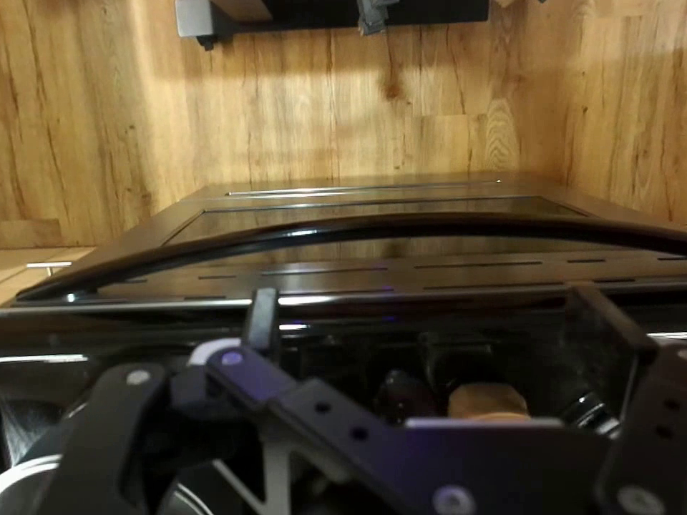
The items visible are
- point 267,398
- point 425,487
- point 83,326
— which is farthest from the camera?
point 83,326

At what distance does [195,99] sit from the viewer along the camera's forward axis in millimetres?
1247

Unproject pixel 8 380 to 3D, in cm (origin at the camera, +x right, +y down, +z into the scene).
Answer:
(-27.4, 10.1, 42.2)

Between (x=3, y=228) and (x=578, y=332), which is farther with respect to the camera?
(x=3, y=228)

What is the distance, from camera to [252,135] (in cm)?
127.2

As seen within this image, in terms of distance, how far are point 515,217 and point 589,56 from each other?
3.203 feet

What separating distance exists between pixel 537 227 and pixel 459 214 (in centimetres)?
7.3

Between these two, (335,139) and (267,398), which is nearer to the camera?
(267,398)

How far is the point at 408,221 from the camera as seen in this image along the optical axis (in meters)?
0.471

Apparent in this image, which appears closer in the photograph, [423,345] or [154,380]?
[154,380]

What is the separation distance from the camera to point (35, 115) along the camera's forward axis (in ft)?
4.084

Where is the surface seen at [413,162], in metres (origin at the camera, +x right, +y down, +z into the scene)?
(0.173, -0.234, 1.301)

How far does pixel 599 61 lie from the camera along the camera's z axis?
1256 millimetres

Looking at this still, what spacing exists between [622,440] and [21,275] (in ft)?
3.631

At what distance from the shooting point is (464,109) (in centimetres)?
127.3

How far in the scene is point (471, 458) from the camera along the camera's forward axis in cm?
8.9

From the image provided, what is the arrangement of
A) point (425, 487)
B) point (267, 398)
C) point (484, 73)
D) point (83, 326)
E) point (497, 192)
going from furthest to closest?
point (484, 73) > point (497, 192) > point (83, 326) > point (267, 398) > point (425, 487)

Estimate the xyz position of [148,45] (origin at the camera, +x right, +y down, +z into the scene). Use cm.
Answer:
(-45.5, -49.5, 121.3)

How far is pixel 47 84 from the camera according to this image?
48.38 inches

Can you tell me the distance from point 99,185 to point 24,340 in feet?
3.197

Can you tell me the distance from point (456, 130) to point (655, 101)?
0.478 meters

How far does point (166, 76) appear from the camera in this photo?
123.1cm

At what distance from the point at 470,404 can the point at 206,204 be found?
0.694 m
